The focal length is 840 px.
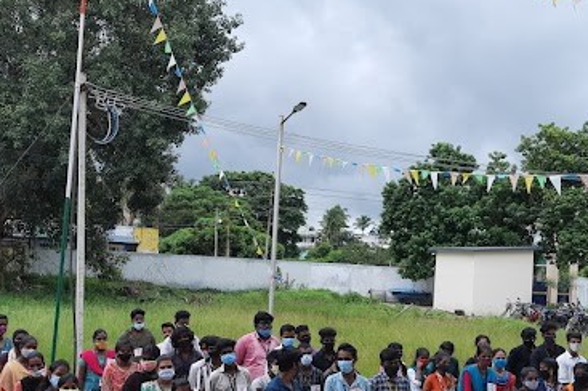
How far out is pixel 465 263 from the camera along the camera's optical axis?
94.4 ft

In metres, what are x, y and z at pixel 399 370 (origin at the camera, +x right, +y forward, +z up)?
(0.82, 6.70, -1.37)

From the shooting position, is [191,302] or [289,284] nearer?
[191,302]

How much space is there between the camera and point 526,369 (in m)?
7.21

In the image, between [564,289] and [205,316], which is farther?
[564,289]

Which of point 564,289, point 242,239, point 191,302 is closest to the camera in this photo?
point 191,302

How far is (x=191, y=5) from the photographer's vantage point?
23025mm

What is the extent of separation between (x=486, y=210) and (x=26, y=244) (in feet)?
53.2

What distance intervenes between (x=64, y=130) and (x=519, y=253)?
50.4 ft

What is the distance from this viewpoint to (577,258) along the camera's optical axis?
2839 centimetres

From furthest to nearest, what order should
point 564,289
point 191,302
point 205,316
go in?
point 564,289 → point 191,302 → point 205,316

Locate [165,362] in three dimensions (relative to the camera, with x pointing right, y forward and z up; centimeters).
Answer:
(-98, 638, -128)

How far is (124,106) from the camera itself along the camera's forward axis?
20889 mm

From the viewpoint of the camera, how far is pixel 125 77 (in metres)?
21.7

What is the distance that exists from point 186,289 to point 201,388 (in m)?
26.5

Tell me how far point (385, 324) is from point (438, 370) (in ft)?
43.5

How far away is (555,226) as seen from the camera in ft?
96.5

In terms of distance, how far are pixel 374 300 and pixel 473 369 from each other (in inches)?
1005

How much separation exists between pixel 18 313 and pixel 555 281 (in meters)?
21.3

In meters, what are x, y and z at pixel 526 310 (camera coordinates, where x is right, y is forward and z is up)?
(7.07, 26.73, -3.52)

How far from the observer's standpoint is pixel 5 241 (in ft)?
88.3

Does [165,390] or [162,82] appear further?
[162,82]

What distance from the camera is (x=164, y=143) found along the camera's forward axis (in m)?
22.0
